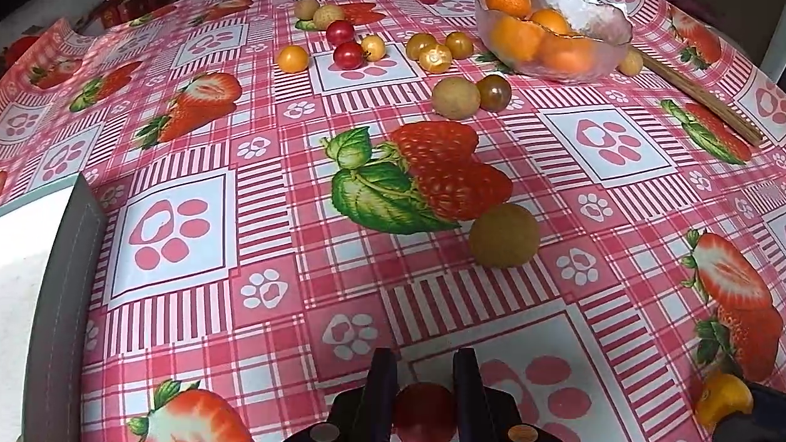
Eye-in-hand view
### For a two-finger grasp, how wide is the round tan fruit (cm)? A rough figure will do. Don't use digits.
three centimetres

### What depth would a depth sensor at the camera report for the dark tomato near 494,91 (cm)? A rough figure will do. Don't use digits.
twenty centimetres

### For the red cherry tomato near 425,417 and the wooden stick, whose distance to the camera is larger?
the wooden stick

